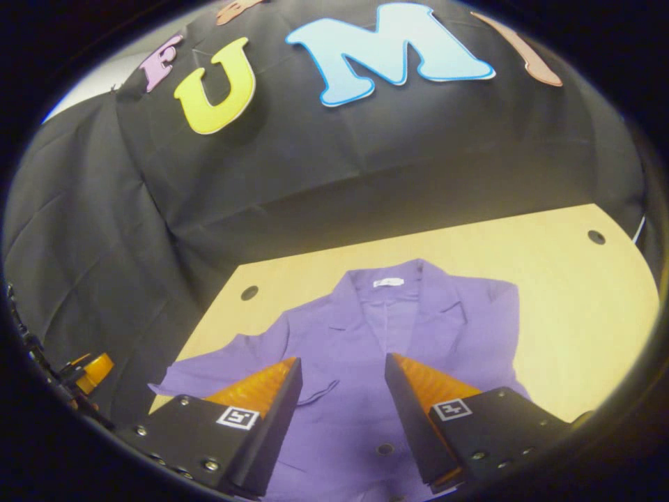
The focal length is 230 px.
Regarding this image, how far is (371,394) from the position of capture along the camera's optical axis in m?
0.204

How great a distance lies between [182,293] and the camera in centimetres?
87.9

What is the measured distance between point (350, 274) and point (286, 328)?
0.555ft

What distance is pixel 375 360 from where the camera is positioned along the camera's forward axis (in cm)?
25.9

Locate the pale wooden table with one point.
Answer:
(557,293)

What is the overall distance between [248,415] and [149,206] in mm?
1114

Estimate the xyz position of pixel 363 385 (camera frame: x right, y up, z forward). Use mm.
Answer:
(35, -183, 221)

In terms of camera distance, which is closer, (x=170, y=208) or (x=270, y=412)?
(x=270, y=412)

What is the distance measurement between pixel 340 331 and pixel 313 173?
15.30 inches

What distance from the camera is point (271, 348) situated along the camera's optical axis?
13.47 inches

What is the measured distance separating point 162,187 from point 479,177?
3.361 ft

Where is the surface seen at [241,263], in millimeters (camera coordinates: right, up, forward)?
(-345, -53, 776)

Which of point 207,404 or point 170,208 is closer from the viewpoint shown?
point 207,404

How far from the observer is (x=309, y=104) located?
0.387 metres

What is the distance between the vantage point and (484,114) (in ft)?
0.969

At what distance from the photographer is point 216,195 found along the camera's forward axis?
61.3 cm

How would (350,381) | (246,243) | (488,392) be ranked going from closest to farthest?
(488,392), (350,381), (246,243)

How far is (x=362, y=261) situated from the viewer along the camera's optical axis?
0.515m
